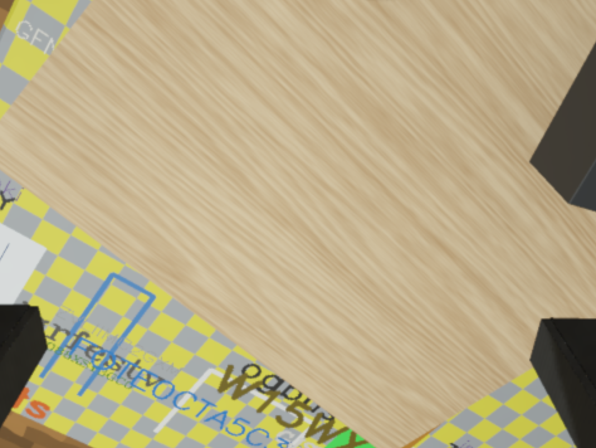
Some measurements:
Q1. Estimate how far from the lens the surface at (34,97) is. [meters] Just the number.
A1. 0.223

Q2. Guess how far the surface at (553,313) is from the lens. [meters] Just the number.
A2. 0.280

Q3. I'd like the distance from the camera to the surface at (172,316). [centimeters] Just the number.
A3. 28.3

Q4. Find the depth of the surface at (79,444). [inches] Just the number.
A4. 64.8

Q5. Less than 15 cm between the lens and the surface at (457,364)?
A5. No.

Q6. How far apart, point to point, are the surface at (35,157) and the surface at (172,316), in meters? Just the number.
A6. 0.101

